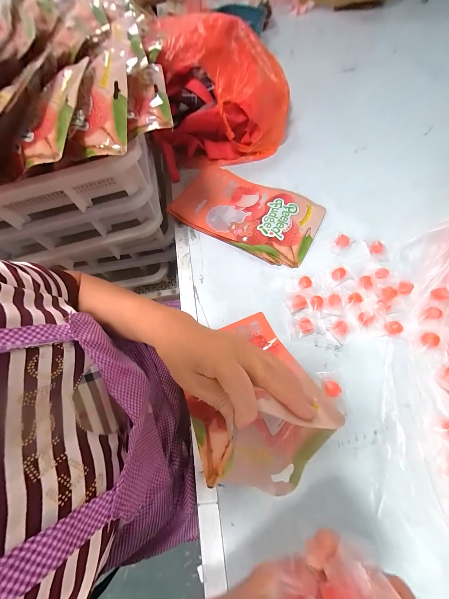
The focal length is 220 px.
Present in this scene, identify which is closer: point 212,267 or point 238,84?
point 212,267

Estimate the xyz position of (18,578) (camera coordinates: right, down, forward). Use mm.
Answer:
(-118, 160, 125)

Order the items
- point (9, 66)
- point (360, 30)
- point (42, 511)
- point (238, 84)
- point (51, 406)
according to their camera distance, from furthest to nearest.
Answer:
point (360, 30), point (238, 84), point (9, 66), point (51, 406), point (42, 511)

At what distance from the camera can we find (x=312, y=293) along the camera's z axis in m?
0.350

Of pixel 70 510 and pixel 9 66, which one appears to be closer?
pixel 70 510

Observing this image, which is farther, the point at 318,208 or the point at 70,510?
the point at 318,208

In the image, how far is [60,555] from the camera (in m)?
0.141

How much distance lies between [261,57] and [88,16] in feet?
0.972

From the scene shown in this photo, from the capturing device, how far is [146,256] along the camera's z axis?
53.1cm

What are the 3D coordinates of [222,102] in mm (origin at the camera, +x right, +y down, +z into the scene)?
(-4, -388, 430)

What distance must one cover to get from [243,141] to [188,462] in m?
0.608

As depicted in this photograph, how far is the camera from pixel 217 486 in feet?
0.864

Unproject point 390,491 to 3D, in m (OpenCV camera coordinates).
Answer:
(0.194, 0.224, 0.254)

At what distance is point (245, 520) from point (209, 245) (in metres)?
0.398

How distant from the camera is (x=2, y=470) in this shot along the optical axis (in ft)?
0.474

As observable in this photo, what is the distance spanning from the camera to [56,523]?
145 mm

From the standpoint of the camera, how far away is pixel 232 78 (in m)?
0.436

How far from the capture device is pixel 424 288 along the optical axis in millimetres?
335

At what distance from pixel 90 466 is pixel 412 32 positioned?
0.966 metres

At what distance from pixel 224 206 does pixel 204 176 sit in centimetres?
9.2

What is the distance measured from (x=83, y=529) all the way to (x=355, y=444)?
0.291 m

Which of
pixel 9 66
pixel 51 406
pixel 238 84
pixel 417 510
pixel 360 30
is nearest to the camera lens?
pixel 51 406

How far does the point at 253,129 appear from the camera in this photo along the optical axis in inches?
18.50
